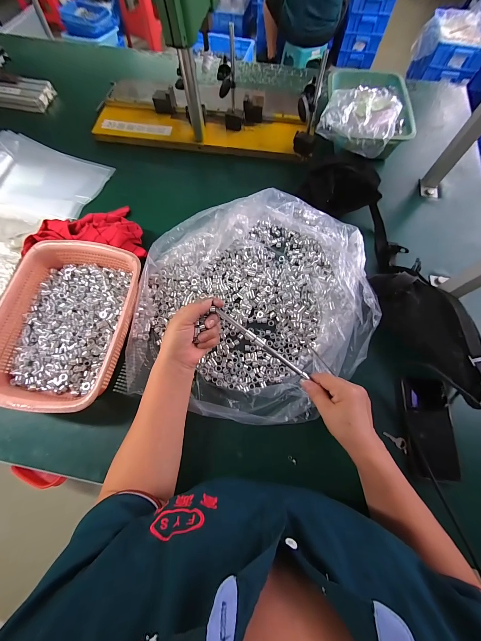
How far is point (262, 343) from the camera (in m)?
0.405
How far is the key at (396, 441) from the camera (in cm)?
42.7
